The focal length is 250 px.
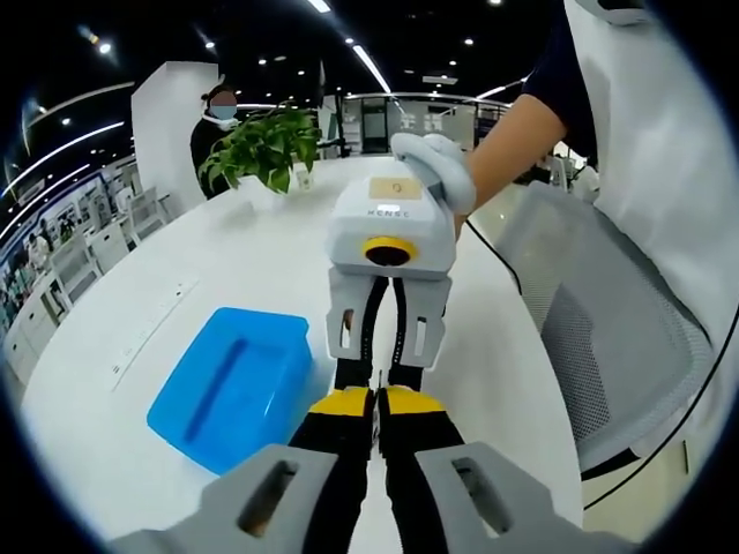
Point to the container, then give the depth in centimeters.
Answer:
(232, 387), 20.9 centimeters

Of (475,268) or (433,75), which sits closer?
(475,268)

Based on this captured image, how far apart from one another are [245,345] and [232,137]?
26.26 inches

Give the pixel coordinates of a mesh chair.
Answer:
(601, 313)

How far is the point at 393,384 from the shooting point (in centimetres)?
14.4

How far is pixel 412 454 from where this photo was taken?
0.179 feet

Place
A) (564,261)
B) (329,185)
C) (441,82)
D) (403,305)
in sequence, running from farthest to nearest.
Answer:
(441,82), (329,185), (564,261), (403,305)

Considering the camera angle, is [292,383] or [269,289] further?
[269,289]

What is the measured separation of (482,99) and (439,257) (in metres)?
6.503

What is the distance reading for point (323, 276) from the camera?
381 mm

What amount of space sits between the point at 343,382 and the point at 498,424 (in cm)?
14.9

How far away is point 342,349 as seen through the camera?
15.5 cm

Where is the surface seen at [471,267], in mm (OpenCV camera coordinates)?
(162, -17, 385)

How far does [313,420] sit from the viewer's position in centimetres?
7.3

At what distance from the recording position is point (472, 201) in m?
0.122

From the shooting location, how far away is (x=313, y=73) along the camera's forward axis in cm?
342.2

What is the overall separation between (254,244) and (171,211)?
267.0 cm

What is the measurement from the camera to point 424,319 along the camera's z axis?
0.512 feet

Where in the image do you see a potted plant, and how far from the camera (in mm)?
[267,143], 530 mm

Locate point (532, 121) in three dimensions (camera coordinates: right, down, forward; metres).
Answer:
(0.167, -0.165, 0.177)
